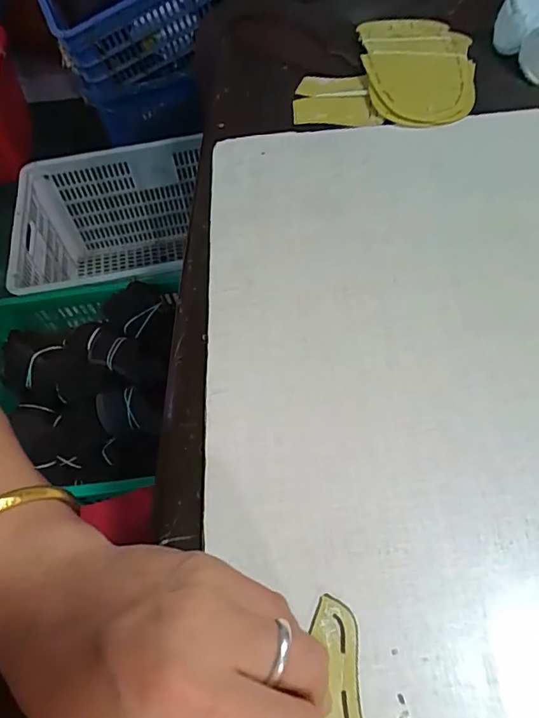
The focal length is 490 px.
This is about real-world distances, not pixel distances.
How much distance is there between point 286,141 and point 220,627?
39.4 centimetres

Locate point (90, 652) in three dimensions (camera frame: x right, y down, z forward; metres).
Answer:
(-0.061, 0.101, 0.169)

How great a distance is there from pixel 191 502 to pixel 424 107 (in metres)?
0.394

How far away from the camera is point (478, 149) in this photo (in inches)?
16.37

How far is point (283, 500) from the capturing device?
0.859 feet

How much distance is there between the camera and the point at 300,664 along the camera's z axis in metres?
0.176

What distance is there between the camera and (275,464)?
272 millimetres

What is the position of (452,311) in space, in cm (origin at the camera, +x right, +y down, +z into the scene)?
(12.0, -3.1, 32.4)

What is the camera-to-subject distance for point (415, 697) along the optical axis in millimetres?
212

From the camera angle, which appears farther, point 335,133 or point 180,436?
point 335,133

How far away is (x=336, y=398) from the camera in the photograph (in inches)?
11.60

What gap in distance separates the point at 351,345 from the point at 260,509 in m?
0.117

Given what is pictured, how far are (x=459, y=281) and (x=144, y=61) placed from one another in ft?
4.819

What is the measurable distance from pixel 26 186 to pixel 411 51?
3.484ft

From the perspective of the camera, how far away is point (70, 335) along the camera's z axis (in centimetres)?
102.1

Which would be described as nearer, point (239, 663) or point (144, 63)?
point (239, 663)

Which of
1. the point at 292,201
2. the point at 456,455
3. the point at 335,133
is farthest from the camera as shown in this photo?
the point at 335,133

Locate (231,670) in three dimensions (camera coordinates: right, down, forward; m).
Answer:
(-0.013, 0.104, 0.165)

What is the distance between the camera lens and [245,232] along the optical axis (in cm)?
38.3

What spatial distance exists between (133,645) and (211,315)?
0.690 ft

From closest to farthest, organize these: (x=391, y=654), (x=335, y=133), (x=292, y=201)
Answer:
(x=391, y=654), (x=292, y=201), (x=335, y=133)

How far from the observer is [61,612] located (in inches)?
7.11
